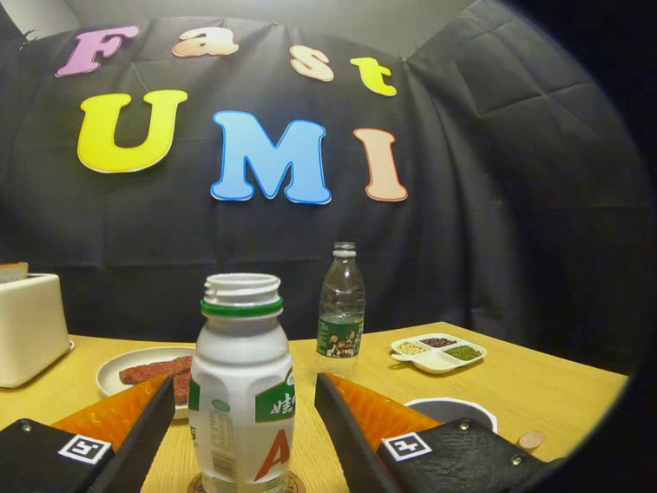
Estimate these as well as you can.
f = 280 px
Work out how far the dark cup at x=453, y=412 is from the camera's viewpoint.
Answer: Around 15.5 cm.
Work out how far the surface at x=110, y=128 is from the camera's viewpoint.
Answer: Around 55.4 cm.
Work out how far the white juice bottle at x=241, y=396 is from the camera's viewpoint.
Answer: Around 9.6 cm.
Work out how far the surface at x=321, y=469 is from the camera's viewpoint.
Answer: Around 17.4 cm.
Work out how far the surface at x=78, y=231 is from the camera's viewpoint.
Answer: Around 50.3 cm.
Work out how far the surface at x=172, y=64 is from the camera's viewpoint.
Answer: Around 64.8 cm.
